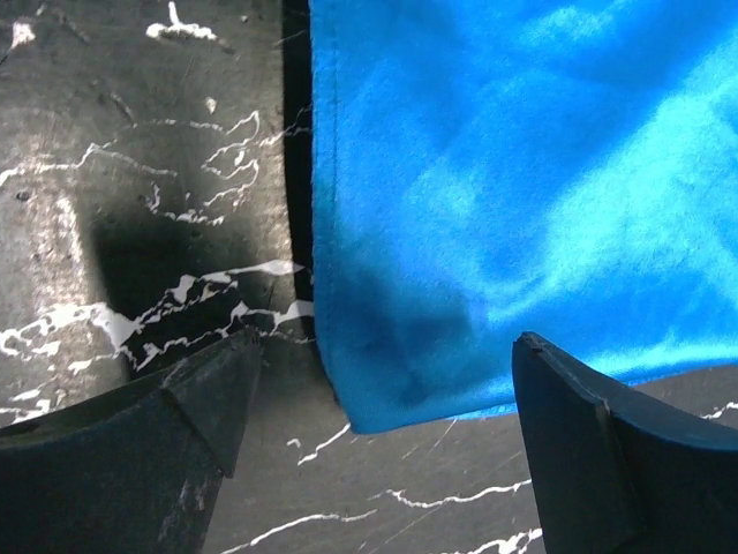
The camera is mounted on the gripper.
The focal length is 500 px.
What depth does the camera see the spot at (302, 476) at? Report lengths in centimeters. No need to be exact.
About 17 centimeters.
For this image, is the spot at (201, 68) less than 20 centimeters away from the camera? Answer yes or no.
yes
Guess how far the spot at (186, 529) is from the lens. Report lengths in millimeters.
That's 102 millimeters.
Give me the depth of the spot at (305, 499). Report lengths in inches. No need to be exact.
That's 7 inches.
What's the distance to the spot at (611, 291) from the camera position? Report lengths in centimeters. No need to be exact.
About 19 centimeters from the camera.
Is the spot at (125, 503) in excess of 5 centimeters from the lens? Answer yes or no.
yes
